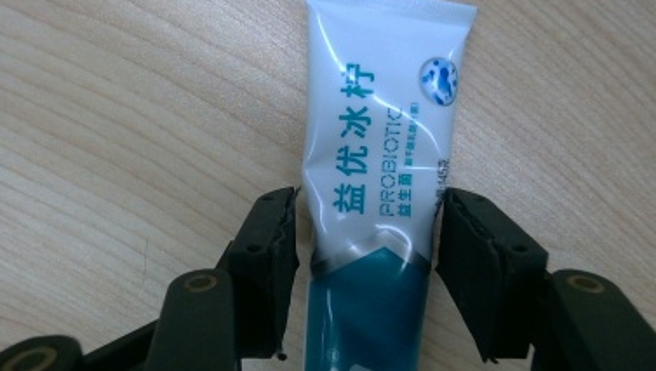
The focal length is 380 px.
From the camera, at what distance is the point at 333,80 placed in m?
0.10

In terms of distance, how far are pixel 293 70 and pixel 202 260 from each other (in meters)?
0.07

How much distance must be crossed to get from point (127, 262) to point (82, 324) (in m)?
0.03

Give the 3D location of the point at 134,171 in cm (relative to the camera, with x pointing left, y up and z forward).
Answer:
(5.9, 0.4, 11.6)

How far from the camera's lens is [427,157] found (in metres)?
0.10

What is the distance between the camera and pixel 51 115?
115mm

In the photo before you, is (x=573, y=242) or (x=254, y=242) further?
(x=573, y=242)

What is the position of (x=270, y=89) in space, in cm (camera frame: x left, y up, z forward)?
(1.7, 2.8, 11.3)

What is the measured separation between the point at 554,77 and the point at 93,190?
0.471 ft

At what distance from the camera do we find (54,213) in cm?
11.8

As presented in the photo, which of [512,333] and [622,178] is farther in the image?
[622,178]

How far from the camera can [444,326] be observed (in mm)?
119

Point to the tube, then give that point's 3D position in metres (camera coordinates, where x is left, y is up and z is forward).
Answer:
[378,150], at (-0.013, 0.009, 0.099)

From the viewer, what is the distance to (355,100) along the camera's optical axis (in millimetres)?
97

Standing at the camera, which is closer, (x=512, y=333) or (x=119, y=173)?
(x=512, y=333)

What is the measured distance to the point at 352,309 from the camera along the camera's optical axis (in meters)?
0.10

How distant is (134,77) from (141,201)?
0.122 ft

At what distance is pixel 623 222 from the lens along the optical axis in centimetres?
11.5
